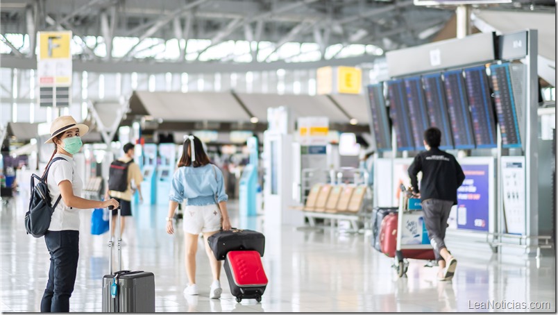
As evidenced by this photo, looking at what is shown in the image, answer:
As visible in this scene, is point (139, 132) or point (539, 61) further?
point (139, 132)

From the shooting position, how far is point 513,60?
42.0ft

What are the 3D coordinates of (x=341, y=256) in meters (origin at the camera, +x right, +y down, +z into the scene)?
(0.92, 1.45, 12.50)

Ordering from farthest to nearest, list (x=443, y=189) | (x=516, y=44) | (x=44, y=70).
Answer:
(x=44, y=70)
(x=516, y=44)
(x=443, y=189)

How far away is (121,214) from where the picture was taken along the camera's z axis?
1311cm

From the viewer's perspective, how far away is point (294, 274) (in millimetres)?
10211

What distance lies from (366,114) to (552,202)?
23.3 m

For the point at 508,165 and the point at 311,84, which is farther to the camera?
the point at 311,84

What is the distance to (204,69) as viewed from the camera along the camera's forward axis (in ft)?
113

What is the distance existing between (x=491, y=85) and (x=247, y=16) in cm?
2795

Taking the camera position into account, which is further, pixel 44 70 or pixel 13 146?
pixel 13 146

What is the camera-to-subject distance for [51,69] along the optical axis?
1838 cm

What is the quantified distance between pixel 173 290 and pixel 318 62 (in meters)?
28.0

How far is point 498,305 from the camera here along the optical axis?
310 inches

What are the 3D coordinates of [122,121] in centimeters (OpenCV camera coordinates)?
(-596, -136, 3253)

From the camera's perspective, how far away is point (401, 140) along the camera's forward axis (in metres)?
14.7

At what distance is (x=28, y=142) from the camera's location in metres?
53.1

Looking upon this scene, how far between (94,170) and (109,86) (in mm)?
15171

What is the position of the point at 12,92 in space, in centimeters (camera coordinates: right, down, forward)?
(-1682, -410, 5397)

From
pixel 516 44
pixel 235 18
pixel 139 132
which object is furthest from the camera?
pixel 235 18

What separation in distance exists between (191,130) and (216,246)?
25.5m

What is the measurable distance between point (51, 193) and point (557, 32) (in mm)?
5428

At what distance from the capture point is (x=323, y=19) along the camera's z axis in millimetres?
42156
